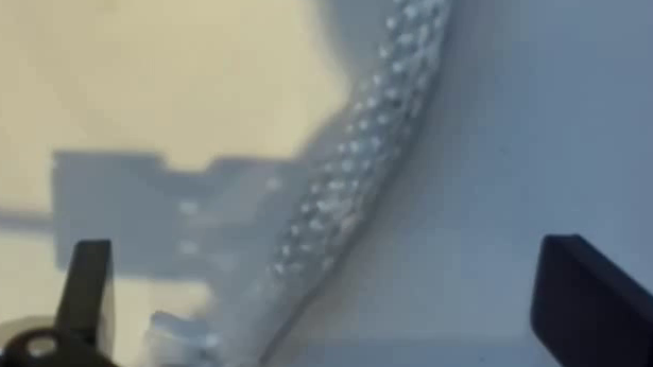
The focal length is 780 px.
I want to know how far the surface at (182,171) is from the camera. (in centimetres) Approx. 18.1 centimetres
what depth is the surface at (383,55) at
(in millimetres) Approx. 169 millimetres
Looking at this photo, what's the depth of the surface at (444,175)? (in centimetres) Approx. 18.0 centimetres
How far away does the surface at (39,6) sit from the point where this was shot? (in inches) Approx. 6.7 inches
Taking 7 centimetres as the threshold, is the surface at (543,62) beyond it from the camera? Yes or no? Yes
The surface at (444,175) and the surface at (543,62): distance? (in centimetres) Approx. 3.1 centimetres
